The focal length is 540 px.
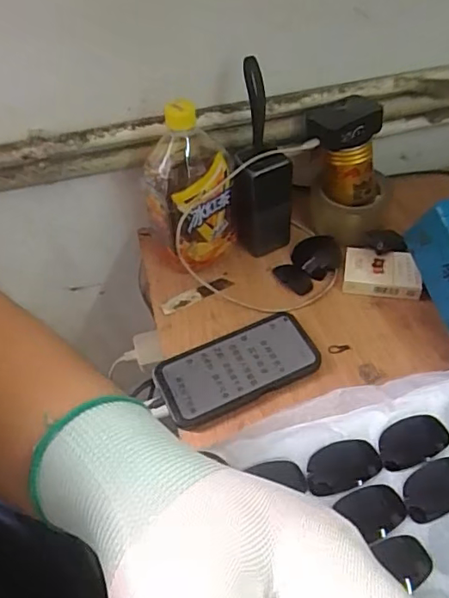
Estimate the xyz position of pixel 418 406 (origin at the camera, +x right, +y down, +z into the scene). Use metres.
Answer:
(0.148, 0.082, 0.401)

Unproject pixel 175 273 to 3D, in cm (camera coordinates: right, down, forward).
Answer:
(-5.9, -3.1, 65.5)

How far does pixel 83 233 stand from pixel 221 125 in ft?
0.727

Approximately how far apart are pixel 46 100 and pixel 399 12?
38.0 cm

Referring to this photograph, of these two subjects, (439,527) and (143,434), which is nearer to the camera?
(143,434)

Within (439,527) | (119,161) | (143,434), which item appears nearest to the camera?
(143,434)

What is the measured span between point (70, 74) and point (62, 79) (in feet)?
0.043

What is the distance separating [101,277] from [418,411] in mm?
524

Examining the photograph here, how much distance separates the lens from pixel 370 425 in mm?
393

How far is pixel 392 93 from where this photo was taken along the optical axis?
2.153ft

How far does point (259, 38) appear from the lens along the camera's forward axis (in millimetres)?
588

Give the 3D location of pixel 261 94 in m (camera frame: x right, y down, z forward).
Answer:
(0.040, -0.221, 0.575)

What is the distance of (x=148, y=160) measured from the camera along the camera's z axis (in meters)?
0.609

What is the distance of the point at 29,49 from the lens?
502 mm

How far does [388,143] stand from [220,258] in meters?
0.296

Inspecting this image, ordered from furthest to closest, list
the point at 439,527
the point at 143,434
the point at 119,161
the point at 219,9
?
1. the point at 119,161
2. the point at 219,9
3. the point at 439,527
4. the point at 143,434

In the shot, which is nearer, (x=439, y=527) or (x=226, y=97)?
(x=439, y=527)

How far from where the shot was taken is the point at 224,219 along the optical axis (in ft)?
2.048

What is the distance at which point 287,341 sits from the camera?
57.6 cm

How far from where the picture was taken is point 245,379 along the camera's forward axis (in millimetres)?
556

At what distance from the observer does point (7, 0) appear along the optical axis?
45.6 centimetres

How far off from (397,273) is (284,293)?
0.447ft

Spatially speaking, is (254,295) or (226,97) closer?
(254,295)
